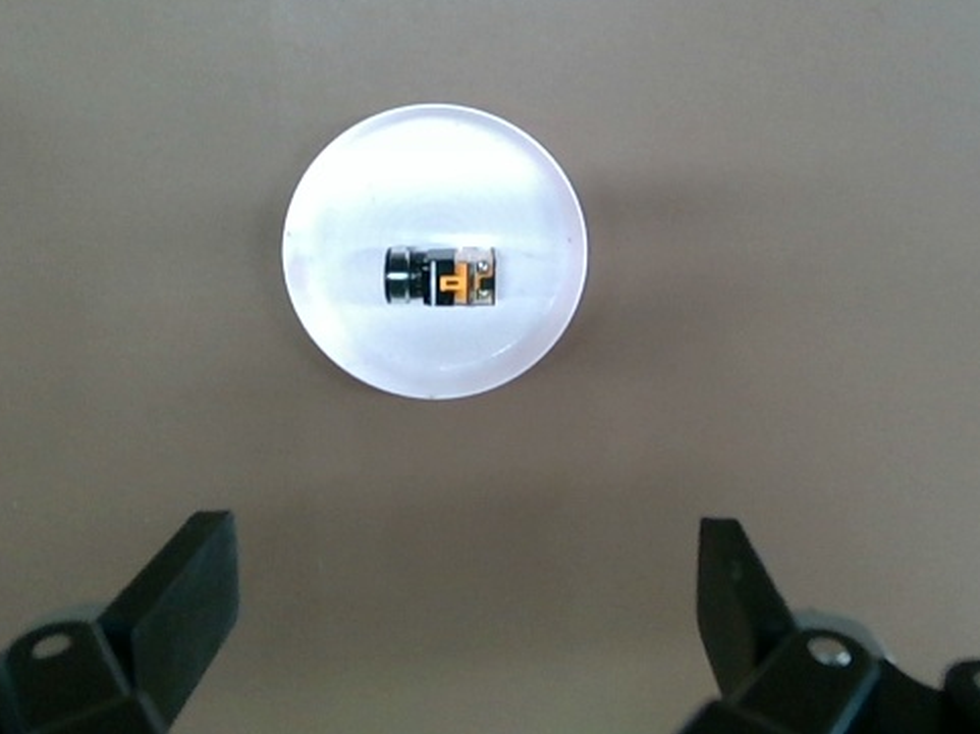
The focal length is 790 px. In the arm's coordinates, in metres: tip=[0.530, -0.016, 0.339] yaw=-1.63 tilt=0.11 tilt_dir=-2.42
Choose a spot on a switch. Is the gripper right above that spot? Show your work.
Switch: pixel (441, 278)
Spot straight below the gripper: (461, 241)
Offset right in the image ≈ -0.013 m
Offset up in the image ≈ -0.016 m
Image right, in the arm's axes = (cos(yaw), sin(yaw)) = (cos(-1.63), sin(-1.63)) = (-0.059, -0.998)
Image up, in the arm's axes = (-sin(yaw), cos(yaw)) = (0.998, -0.059)
Move = offset right · image right + offset up · image up = -0.013 · (-0.059, -0.998) + (-0.016) · (0.998, -0.059) = (-0.015, 0.014) m
Goal = tip + move = (0.530, -0.016) + (-0.015, 0.014) = (0.515, -0.002) m
Length of the move = √((-0.015)² + 0.014²) = 0.021 m
Lined up (within 0.02 m)? 0.021 ≥ 0.02, so no
